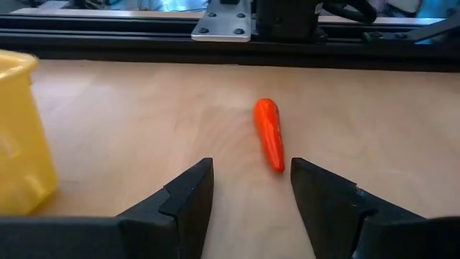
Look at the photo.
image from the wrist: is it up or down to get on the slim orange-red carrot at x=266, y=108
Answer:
up
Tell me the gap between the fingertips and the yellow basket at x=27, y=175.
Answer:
9.6 cm
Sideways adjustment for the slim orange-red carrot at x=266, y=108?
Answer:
1.1 cm right
